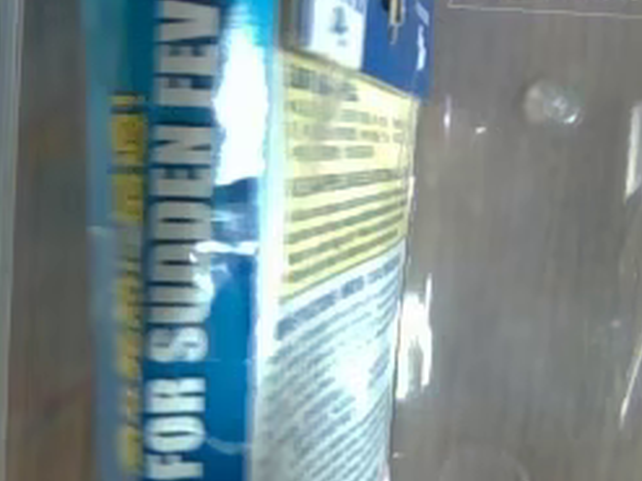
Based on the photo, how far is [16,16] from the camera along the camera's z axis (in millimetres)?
215

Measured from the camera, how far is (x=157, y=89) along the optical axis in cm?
8.4

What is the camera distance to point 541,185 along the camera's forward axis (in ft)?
0.61

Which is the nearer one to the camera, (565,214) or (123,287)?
(123,287)

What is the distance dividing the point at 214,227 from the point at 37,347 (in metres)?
0.15

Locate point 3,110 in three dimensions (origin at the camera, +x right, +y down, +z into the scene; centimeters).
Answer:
(-8.4, -3.4, 21.9)

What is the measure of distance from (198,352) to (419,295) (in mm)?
114

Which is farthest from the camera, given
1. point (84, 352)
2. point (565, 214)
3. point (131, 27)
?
point (84, 352)

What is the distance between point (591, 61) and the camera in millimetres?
181

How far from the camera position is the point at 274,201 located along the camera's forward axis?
3.66 inches

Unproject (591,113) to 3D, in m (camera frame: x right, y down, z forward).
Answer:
(0.054, -0.025, 0.182)

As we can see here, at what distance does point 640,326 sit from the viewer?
7.19 inches

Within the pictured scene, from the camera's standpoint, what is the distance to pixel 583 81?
182 mm

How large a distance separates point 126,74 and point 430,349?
0.409ft

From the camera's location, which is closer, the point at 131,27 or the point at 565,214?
the point at 131,27

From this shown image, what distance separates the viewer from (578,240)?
0.18 m

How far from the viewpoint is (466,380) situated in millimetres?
193

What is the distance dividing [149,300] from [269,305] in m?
0.01

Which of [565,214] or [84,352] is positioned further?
[84,352]

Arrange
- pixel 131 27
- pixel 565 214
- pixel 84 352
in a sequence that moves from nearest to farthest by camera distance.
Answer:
pixel 131 27, pixel 565 214, pixel 84 352

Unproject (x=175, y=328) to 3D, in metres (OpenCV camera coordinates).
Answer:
(-0.015, 0.009, 0.085)

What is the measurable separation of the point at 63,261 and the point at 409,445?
0.329 ft
